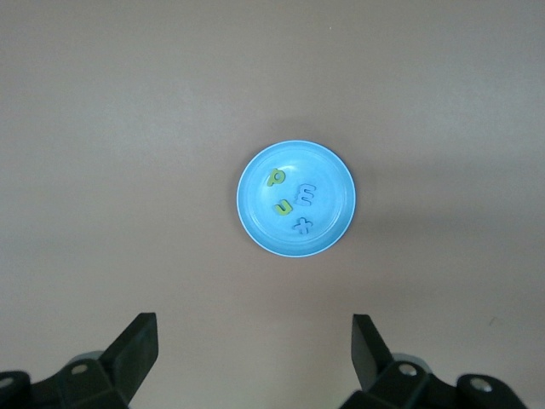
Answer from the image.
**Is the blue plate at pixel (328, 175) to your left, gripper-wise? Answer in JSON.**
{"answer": false}

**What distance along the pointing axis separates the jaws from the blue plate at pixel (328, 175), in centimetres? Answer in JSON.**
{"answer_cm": 41.1}

